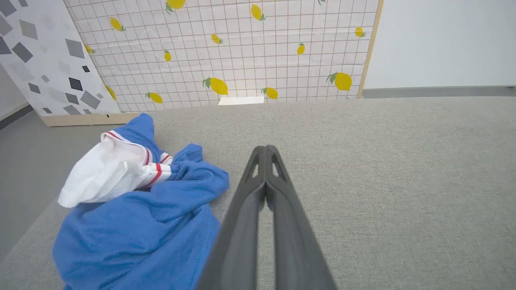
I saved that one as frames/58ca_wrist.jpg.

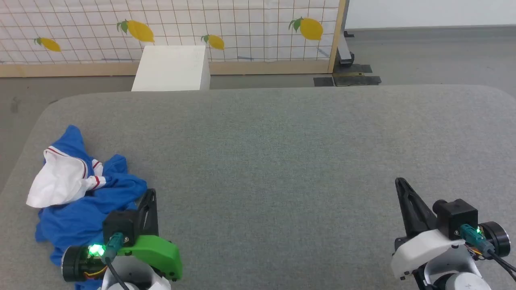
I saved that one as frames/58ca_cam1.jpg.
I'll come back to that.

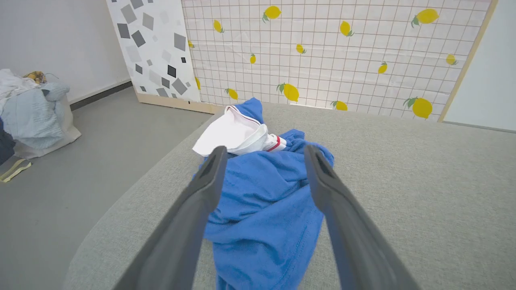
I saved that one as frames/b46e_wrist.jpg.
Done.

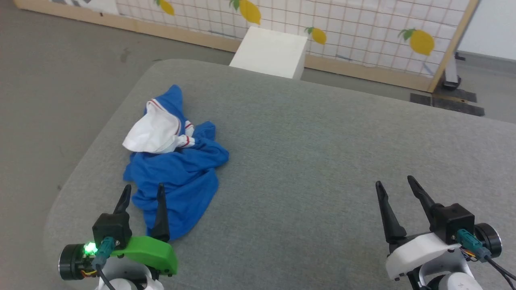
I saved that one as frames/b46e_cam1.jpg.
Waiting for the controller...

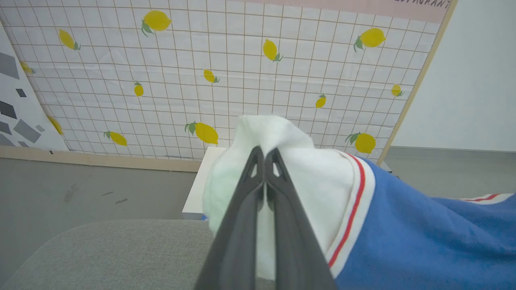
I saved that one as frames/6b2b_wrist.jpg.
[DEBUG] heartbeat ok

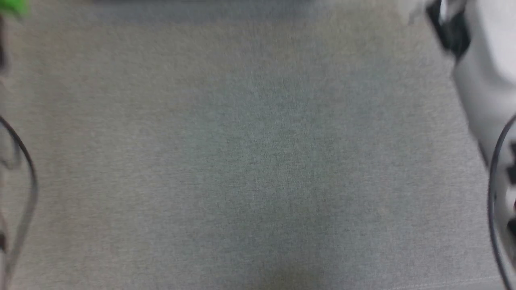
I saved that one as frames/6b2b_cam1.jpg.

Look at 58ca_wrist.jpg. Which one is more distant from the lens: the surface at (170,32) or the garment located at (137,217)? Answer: The surface at (170,32) is further.
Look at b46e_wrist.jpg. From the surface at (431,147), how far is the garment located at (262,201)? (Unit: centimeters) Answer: I get 30.7 cm.
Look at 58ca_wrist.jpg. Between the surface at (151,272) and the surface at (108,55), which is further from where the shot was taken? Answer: Probably the surface at (108,55).
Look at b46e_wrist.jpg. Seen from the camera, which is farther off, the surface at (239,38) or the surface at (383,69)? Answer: The farther one is the surface at (239,38).
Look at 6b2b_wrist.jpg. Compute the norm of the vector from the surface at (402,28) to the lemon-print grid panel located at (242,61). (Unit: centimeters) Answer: About 41.7 cm apart.
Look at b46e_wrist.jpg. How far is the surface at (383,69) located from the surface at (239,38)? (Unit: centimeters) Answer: Estimated: 61.6 cm.
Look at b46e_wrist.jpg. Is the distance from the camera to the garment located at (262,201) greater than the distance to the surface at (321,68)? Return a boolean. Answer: false
